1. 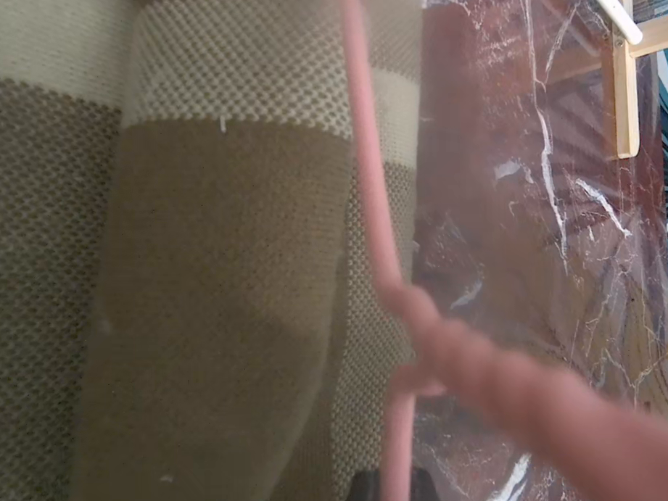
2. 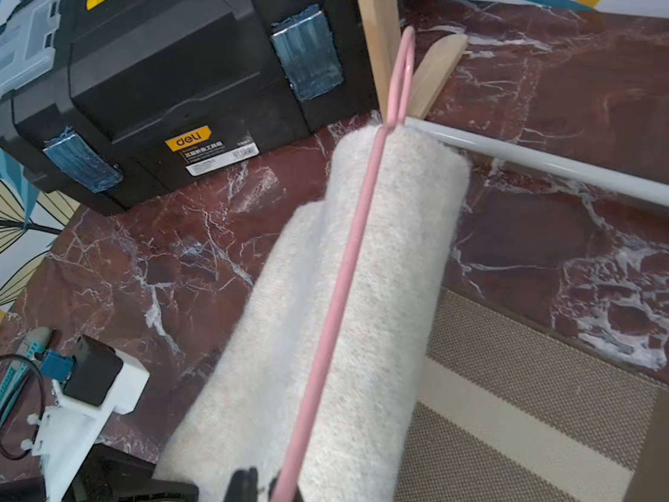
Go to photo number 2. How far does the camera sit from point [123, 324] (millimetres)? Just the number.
432
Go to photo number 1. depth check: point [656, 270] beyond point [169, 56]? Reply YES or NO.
YES
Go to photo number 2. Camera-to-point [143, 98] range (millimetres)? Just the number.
358
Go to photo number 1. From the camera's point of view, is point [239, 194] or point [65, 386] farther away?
point [65, 386]
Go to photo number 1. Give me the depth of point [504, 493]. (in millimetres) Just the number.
276
